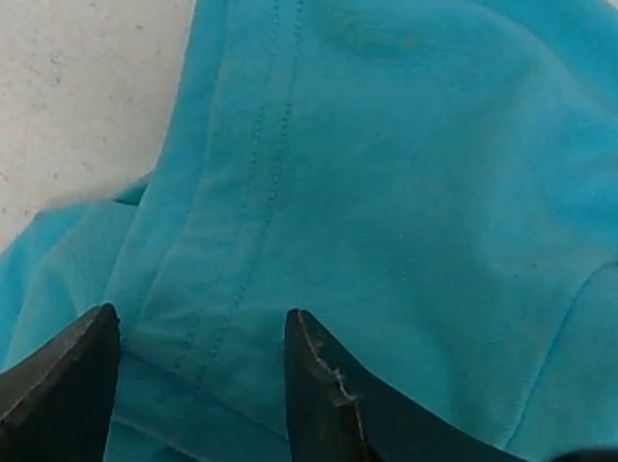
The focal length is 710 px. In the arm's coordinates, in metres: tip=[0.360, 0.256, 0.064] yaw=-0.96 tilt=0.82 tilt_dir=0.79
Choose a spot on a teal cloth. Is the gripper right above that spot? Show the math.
Teal cloth: at (428, 147)
Spot straight below the gripper: (198, 327)
Error right in the picture ~ 0.047 m
Error up in the picture ~ 0.038 m
Picture right, in the arm's axes = (cos(yaw), sin(yaw)) = (cos(-0.96), sin(-0.96)) = (0.574, -0.819)
Picture up, in the arm's axes = (-sin(yaw), cos(yaw)) = (0.819, 0.574)
Move = error right * picture right + error up * picture up = 0.047 * (0.574, -0.819) + 0.038 * (0.819, 0.574) = (0.058, -0.017) m
Target = tip + move = (0.360, 0.256) + (0.058, -0.017) = (0.418, 0.239) m
Length of the move = sqrt(0.058**2 + (-0.017)**2) = 0.060 m
Lined up (within 0.02 m)? 0.060 >= 0.02, so no
